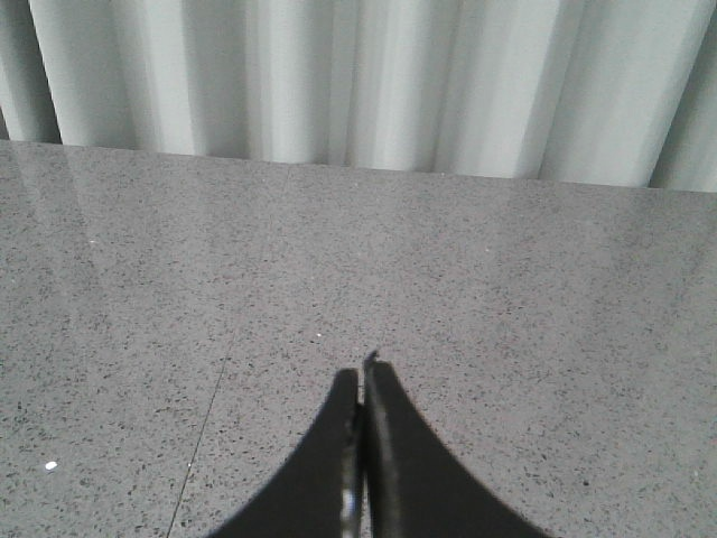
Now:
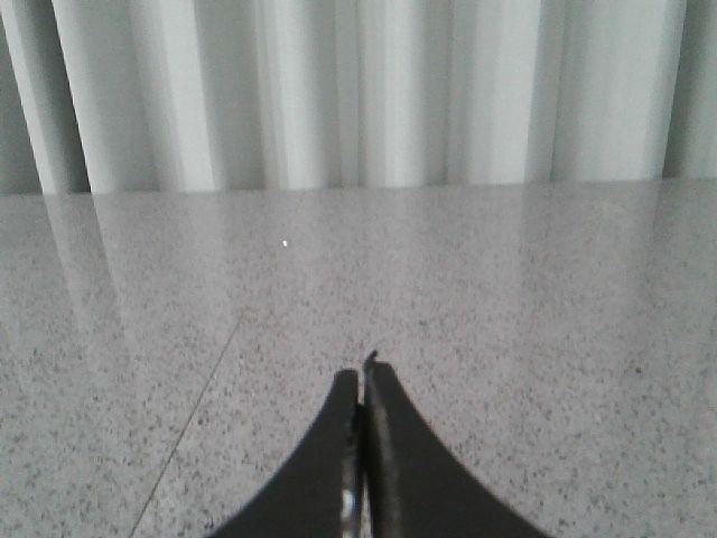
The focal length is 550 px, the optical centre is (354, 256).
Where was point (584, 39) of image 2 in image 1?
[598, 37]
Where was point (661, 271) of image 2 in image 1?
[626, 342]
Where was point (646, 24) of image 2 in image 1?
[666, 32]
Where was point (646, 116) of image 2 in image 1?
[646, 126]
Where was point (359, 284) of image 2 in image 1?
[339, 333]
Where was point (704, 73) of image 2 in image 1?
[713, 87]
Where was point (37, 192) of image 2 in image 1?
[5, 138]
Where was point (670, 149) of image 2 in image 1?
[663, 156]
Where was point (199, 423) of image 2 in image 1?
[183, 530]
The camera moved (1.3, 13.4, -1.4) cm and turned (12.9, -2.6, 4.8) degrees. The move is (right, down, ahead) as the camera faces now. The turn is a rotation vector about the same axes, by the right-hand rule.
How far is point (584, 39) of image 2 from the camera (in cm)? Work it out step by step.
In image 1: (598, 37)
Lens distortion: small
Without the rotation = (598, 37) rotated by (-12.9, 2.6, -4.8) degrees = (598, 148)
Disparity in y = 148 − 39 = 109 px
Pixels from centre = 148 − 256 = -108 px
Depth = (focal length × move down − pixels from centre × move ahead) / disparity = (550 × 13.4 − (-108) × (-1.4)) / 109 = (7370 − 151.2) / 109 = 7218.8 / 109 = 66.2 cm
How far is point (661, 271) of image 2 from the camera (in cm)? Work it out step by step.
In image 1: (626, 342)
Lens distortion: small
Without the rotation = (626, 342) rotated by (-12.9, 2.6, -4.8) degrees = (688, 453)
Disparity in y = 453 − 271 = 182 px
Pixels from centre = 453 − 256 = 197 px
Depth = (focal length × move down − pixels from centre × move ahead) / disparity = (550 × 13.4 − 197 × (-1.4)) / 182 = (7370 − (-275.8)) / 182 = 7645.8 / 182 = 42.0 cm
